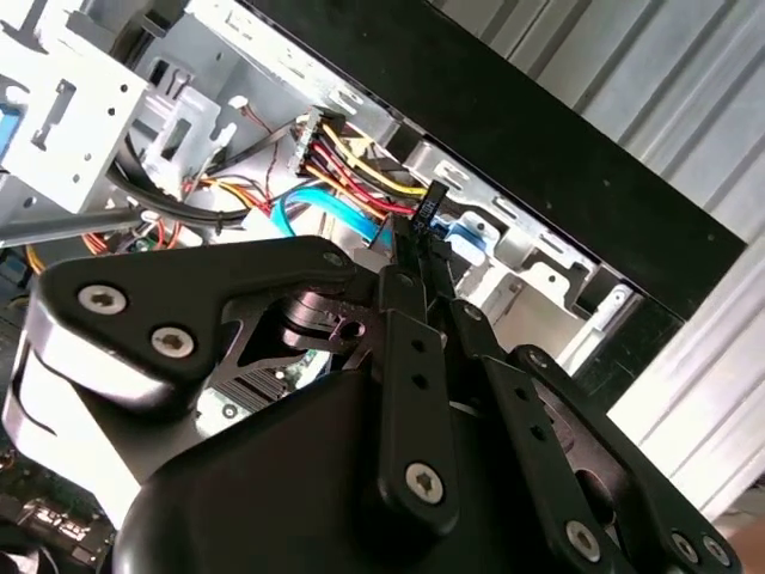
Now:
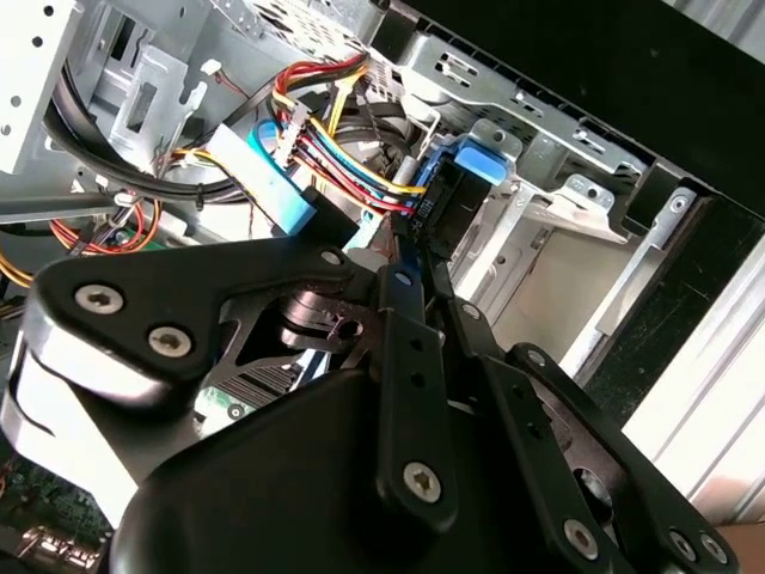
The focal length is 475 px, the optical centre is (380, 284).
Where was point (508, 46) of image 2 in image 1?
[493, 164]
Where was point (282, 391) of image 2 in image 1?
[275, 397]
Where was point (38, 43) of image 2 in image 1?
[112, 113]
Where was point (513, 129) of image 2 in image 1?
[493, 222]
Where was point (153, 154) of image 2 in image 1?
[181, 181]
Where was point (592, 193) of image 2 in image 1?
[552, 278]
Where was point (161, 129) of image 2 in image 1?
[192, 160]
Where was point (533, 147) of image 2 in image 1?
[507, 237]
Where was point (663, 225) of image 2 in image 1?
[604, 312]
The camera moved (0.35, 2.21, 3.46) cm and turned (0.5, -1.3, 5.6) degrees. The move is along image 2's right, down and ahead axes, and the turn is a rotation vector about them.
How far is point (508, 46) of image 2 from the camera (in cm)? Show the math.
Match in image 1: (493, 164)
Lens distortion: small
With the camera's turn undone = (493, 164) rotated by (-0.5, 1.3, -5.6) degrees = (492, 157)
Disparity in y = 157 - 46 = 111 px
Pixels from centre = 157 - 284 = -127 px
Depth = (focal length · move down - pixels from centre · move ahead) / disparity = (475 · 2.21 - (-127) · 3.46) / 111 = (1049.75 - (-439.42)) / 111 = 1489.17 / 111 = 13.4 cm
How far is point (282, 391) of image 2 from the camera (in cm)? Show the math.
Match in image 1: (275, 397)
Lens distortion: small
With the camera's turn undone = (275, 397) rotated by (-0.5, 1.3, -5.6) degrees = (298, 410)
Disparity in y = 410 - 391 = 19 px
Pixels from centre = 410 - 284 = 126 px
Depth = (focal length · move down - pixels from centre · move ahead) / disparity = (475 · 2.21 - 126 · 3.46) / 19 = (1049.75 - 435.96) / 19 = 613.79 / 19 = 32.3 cm
